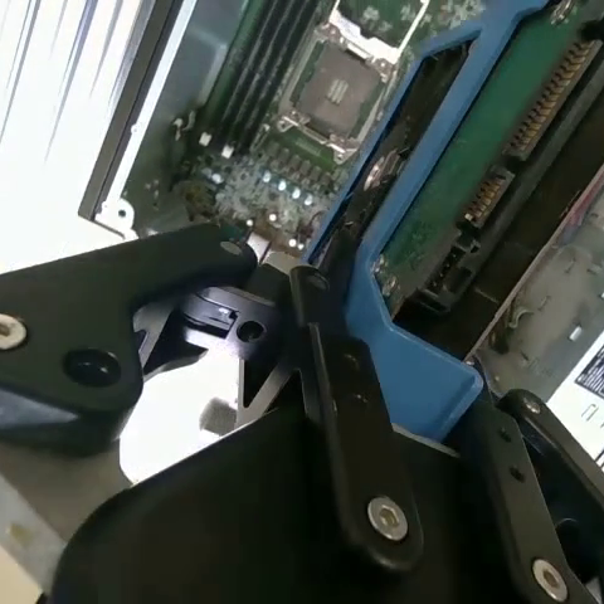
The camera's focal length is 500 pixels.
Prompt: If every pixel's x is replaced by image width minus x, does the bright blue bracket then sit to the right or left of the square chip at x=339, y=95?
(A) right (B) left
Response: B

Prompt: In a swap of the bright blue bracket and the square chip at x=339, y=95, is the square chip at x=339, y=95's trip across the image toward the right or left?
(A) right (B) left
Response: A

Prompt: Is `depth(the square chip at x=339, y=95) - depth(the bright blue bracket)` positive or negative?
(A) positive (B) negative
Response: A

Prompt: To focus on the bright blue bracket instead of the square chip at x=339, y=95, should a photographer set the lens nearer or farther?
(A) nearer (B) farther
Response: A

